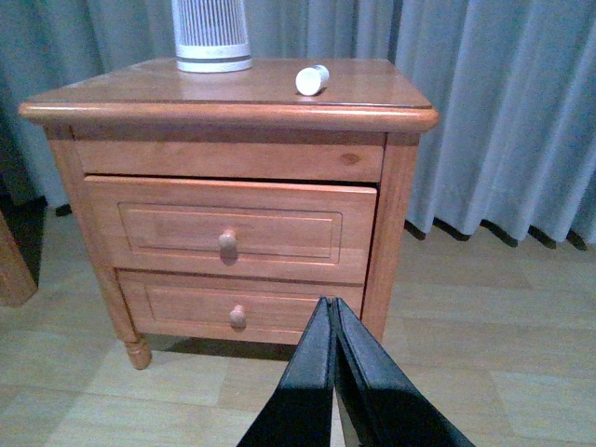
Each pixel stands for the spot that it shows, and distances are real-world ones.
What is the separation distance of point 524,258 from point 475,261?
0.142 m

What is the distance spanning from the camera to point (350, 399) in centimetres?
7.6

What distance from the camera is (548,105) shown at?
877 mm

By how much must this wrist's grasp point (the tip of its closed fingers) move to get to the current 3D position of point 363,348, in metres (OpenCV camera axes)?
(0.006, 0.003, -0.023)

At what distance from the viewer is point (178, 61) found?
622 mm

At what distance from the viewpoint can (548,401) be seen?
0.650 m

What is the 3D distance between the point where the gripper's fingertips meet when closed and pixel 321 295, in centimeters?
45.8

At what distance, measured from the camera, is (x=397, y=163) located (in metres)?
0.437

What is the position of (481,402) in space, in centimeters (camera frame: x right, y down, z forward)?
(32.4, 30.9, 64.9)

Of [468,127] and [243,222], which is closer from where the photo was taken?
[243,222]

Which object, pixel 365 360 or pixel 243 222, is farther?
pixel 243 222

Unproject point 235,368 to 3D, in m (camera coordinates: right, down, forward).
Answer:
(-0.119, 0.266, 0.700)

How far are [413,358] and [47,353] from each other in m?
0.726

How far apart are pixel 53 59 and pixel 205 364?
89.8 centimetres

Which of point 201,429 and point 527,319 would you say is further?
point 527,319

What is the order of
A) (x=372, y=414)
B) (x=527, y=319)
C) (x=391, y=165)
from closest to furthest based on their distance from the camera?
(x=372, y=414), (x=391, y=165), (x=527, y=319)

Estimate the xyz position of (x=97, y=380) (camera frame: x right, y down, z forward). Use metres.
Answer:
(-0.371, 0.282, 0.678)

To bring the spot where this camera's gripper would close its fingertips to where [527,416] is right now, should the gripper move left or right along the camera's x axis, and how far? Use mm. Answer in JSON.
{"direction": "right", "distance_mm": 384}

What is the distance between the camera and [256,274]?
53.4cm

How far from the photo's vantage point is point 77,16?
900 mm

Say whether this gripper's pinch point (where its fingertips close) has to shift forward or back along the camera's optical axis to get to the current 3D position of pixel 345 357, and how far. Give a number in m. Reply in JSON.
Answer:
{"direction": "back", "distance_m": 0.022}

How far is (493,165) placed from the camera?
960mm

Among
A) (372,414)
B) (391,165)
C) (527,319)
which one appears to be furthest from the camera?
(527,319)

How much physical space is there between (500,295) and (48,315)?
3.419 ft

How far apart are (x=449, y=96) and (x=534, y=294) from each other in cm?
51.7

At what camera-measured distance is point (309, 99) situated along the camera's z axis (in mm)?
424

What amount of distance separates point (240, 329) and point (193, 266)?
0.466 ft
